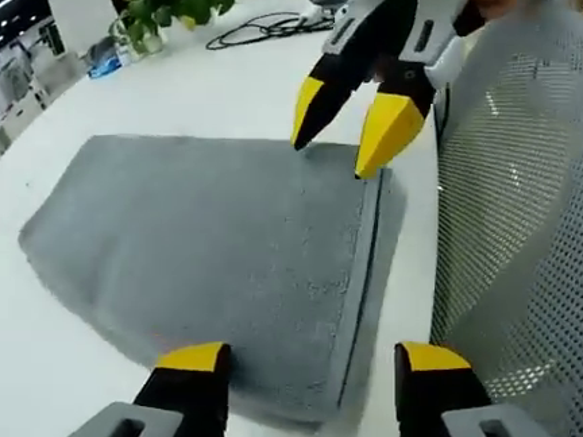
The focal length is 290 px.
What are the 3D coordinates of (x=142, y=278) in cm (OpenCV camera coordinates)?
(-9.8, 3.9, 16.7)

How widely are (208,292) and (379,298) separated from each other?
98 millimetres

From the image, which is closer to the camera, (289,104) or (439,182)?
(439,182)

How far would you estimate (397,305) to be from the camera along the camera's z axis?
15.0cm

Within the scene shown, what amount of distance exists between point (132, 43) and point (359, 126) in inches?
25.29

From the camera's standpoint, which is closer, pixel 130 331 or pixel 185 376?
pixel 185 376

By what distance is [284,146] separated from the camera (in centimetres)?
22.3

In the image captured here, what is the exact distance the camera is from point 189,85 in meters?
0.409

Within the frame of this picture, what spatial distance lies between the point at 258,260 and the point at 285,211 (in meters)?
0.038

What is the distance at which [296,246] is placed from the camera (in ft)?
0.540

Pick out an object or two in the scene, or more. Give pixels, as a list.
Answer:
- loose black cable [259,23]

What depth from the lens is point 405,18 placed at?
15.1 centimetres

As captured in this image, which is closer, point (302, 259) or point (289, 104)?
point (302, 259)

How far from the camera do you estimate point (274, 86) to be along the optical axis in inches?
13.63

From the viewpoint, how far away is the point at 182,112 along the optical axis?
34.6 cm

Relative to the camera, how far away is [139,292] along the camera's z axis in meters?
0.161

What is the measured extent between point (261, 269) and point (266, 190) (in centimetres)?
6.0

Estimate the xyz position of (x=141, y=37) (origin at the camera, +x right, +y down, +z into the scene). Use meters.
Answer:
(-0.396, -0.449, 0.541)
